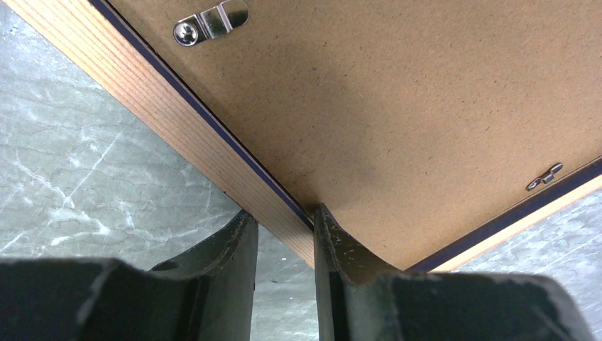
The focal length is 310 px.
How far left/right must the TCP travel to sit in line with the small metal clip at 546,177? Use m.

The arm's lateral step to align the jaws with the small metal clip at 546,177 is 0.152 meters to the right.

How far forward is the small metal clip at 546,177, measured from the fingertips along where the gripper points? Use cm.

Only counting the approach direction, the small metal clip at 546,177 is forward of the fingertip plane by 3.2 centimeters.

